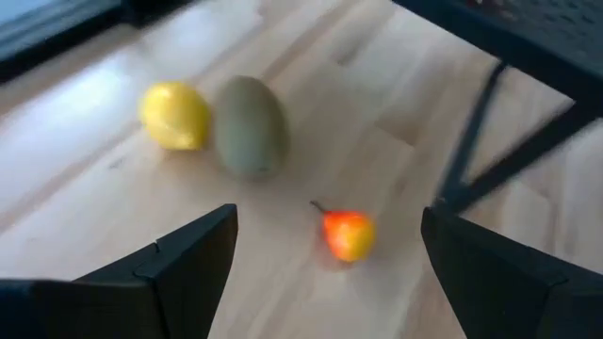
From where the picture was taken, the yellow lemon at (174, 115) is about 7.6 inches away.
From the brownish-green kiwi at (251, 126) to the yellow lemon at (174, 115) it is 2.0 inches.
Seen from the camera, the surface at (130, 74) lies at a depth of 9.5 inches.
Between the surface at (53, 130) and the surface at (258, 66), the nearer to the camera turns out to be the surface at (53, 130).
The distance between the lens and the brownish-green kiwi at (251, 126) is 7.3 inches.
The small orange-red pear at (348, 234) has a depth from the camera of 7.2 inches.
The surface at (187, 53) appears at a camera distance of 10.4 inches.
